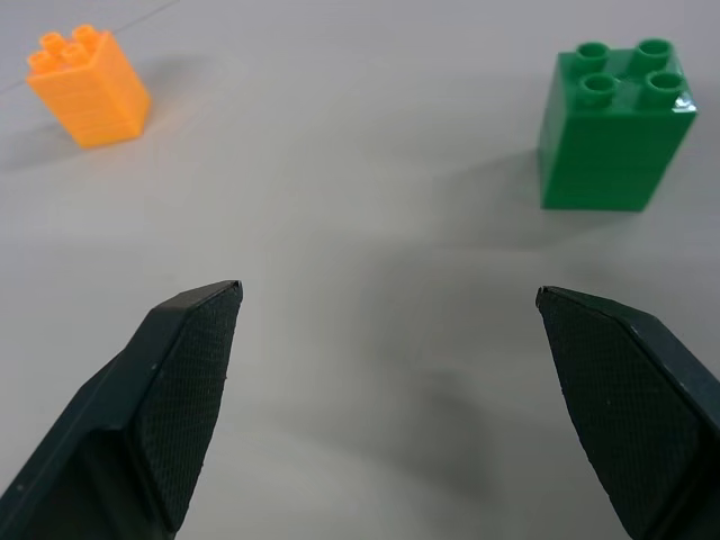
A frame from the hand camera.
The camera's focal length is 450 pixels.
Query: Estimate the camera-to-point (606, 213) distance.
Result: 14.0 centimetres
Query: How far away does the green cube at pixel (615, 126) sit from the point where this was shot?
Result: 12.1 centimetres
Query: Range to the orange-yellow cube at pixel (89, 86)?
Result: 19.3 centimetres
